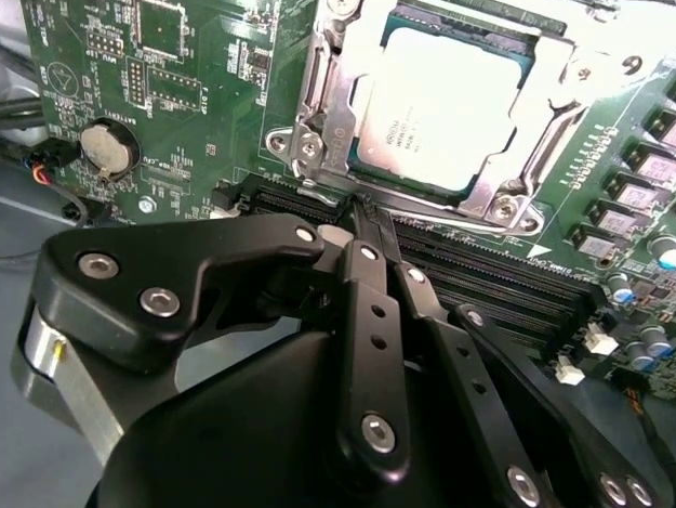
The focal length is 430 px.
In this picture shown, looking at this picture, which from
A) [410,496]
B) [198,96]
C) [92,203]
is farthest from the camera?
[92,203]

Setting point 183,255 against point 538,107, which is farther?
point 538,107

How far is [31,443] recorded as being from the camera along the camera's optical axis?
0.12 metres

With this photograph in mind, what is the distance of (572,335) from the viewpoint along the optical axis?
0.16m

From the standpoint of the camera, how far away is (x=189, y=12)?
0.14 meters

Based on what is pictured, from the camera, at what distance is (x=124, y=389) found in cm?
6.7

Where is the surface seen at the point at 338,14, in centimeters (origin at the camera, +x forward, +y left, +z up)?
(12.2, 0.0, 6.9)

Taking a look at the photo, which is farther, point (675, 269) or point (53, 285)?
point (675, 269)

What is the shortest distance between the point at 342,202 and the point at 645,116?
0.322ft

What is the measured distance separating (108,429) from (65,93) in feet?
0.49

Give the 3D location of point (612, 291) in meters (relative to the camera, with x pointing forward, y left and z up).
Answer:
(0.157, -0.101, -0.014)

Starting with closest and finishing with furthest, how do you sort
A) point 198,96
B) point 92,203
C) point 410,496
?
point 410,496 → point 198,96 → point 92,203

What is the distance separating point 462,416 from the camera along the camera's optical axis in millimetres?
79

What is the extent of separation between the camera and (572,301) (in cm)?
16.6

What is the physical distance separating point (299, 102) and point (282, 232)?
2.13 inches

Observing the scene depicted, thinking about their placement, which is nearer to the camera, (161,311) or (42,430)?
(161,311)

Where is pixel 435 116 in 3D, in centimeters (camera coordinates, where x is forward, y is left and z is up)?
(13.1, -3.0, 4.2)

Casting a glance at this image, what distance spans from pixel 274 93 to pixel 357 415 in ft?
0.38

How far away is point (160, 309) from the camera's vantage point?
0.235ft

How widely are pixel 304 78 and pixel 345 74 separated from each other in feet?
0.05

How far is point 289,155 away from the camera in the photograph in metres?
0.15

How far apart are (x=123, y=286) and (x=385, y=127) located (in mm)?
94

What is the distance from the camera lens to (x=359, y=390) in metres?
0.07
